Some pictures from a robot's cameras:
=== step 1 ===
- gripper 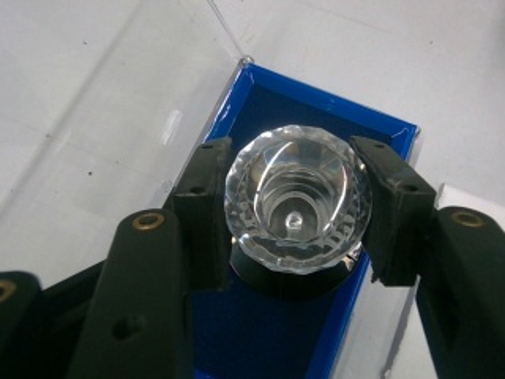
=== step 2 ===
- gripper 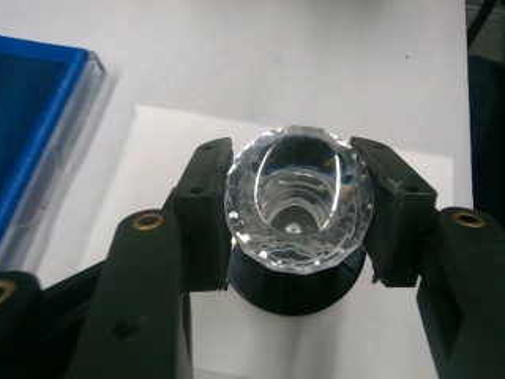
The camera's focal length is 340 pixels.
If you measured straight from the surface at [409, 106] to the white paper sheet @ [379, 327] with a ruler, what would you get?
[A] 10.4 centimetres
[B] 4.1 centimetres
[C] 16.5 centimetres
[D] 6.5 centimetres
A
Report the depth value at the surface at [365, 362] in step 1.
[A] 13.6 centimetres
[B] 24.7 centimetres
A
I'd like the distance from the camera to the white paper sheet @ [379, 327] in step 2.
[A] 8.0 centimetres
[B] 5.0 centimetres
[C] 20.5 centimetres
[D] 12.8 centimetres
D
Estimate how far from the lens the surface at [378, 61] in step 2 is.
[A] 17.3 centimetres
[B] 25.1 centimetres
A
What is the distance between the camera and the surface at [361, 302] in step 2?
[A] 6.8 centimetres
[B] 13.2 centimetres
B
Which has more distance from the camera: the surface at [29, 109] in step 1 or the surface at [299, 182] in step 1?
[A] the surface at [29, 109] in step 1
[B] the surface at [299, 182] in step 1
A
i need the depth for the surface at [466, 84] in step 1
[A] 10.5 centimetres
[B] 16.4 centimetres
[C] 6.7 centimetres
B
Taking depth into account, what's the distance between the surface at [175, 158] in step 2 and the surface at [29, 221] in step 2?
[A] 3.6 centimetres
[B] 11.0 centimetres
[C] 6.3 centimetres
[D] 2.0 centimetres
C
